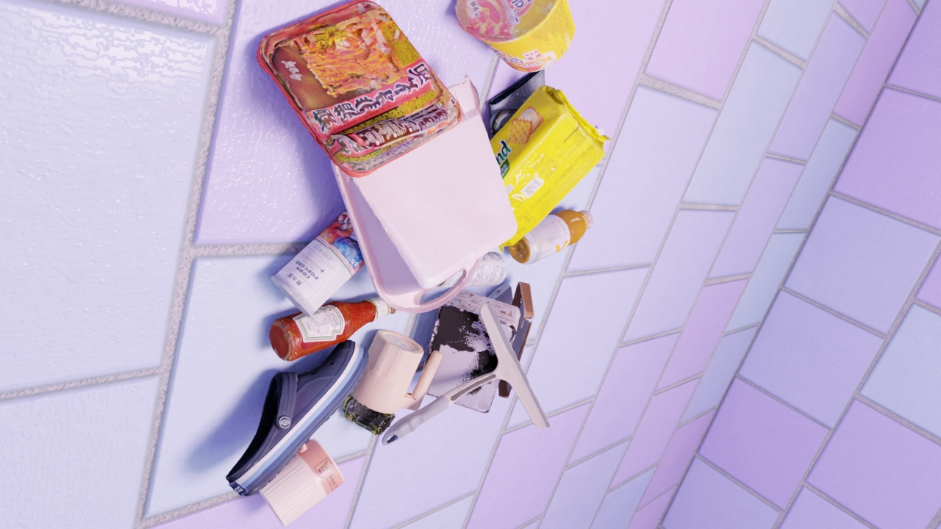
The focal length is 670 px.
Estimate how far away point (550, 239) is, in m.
1.177
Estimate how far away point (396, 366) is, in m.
1.008
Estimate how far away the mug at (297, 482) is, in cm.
100.8
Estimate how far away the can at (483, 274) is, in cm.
108.5
